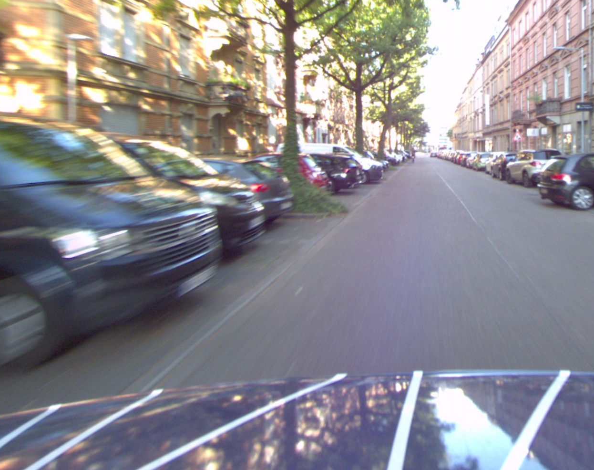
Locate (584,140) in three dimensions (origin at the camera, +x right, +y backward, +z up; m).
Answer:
(15.91, -20.56, 4.98)

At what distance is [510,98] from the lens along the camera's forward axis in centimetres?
4076

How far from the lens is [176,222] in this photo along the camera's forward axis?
14.9ft

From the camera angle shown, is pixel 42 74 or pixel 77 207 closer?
pixel 77 207

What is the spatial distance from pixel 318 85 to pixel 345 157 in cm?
2719

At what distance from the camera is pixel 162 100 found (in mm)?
18605

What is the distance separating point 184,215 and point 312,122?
37.5 meters

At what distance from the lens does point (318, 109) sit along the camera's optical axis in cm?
3775

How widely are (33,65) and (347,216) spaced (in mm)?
9799

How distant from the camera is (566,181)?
9537mm

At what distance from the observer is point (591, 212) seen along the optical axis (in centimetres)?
971

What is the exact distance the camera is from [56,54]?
13861 millimetres

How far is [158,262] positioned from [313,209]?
6.92m

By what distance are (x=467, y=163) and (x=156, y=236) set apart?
36697mm

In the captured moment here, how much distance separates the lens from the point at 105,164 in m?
5.22

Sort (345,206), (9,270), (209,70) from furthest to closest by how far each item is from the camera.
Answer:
(209,70) → (345,206) → (9,270)

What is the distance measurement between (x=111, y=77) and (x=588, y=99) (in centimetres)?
2259

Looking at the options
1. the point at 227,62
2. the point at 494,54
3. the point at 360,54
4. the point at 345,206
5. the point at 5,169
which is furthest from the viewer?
the point at 494,54

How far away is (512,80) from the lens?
38695 millimetres

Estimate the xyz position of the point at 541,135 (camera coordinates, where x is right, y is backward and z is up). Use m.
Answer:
(19.15, -30.04, 7.47)

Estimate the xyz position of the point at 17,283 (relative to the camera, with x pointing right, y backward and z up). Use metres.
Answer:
(-1.77, -3.67, -0.26)

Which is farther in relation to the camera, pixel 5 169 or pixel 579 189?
pixel 579 189

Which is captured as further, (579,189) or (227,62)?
(227,62)
